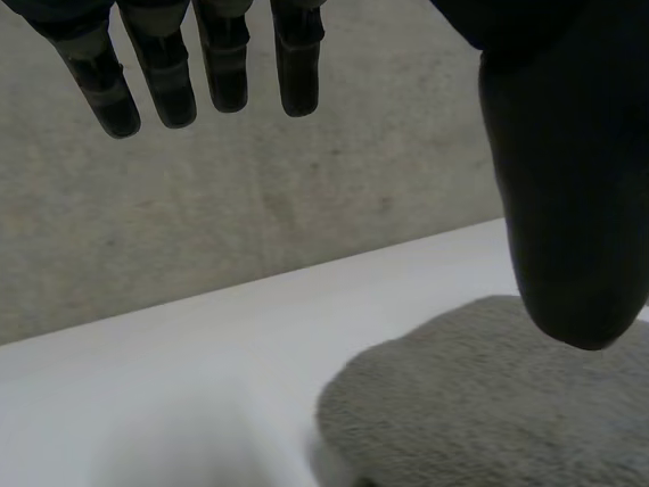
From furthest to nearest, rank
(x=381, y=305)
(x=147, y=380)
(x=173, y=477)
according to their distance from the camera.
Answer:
(x=381, y=305)
(x=147, y=380)
(x=173, y=477)

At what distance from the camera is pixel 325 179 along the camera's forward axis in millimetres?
697

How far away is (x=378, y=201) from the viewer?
0.741 meters

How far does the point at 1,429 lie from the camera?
368mm

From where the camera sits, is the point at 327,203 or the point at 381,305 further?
the point at 327,203

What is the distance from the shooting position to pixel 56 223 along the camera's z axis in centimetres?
55.9

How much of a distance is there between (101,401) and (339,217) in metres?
0.435

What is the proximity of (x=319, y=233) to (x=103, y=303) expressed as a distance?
0.328m

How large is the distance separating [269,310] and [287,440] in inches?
9.95

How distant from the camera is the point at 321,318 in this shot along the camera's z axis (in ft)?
1.634

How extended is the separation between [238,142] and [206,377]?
0.352 meters

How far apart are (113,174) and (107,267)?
0.410ft

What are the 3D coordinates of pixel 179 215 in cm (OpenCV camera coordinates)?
(-20.3, -3.9, 61.8)

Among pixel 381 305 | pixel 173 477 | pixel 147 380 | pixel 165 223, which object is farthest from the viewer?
pixel 165 223

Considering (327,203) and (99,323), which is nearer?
(99,323)

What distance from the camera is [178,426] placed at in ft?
1.119

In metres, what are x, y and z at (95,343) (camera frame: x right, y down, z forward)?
(-0.274, 0.119, 0.519)

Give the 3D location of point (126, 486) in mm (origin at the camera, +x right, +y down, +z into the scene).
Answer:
(-130, 160, 284)

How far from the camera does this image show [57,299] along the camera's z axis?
0.572m

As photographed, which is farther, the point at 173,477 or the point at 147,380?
the point at 147,380

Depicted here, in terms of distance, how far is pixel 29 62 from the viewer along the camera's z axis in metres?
0.523

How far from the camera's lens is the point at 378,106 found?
28.18 inches

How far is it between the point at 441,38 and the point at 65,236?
644 mm
